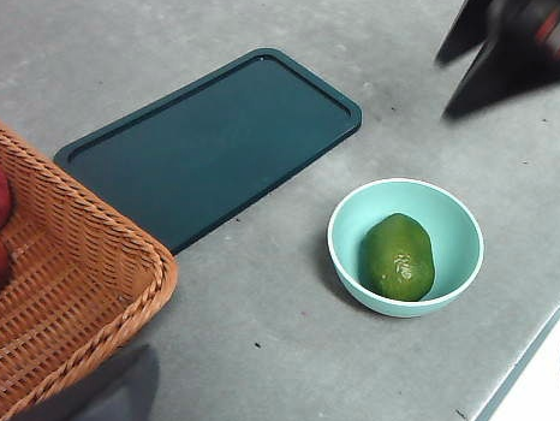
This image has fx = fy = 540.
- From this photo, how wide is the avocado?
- Just about 5.6 centimeters.
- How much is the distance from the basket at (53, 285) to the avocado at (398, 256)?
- About 26.5 centimeters, straight-line.
